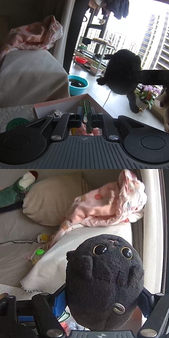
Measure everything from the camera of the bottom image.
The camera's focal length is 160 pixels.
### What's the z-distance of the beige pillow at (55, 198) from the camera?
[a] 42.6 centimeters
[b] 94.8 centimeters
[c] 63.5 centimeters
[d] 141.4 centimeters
b

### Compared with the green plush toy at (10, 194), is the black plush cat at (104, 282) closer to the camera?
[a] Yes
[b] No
a

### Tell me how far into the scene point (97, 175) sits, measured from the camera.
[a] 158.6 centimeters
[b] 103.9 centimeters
b

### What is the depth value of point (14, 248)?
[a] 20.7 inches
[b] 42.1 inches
b

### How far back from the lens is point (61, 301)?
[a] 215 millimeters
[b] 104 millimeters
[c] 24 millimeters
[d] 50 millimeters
b

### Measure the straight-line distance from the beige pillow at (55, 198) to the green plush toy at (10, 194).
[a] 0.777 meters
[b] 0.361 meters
b

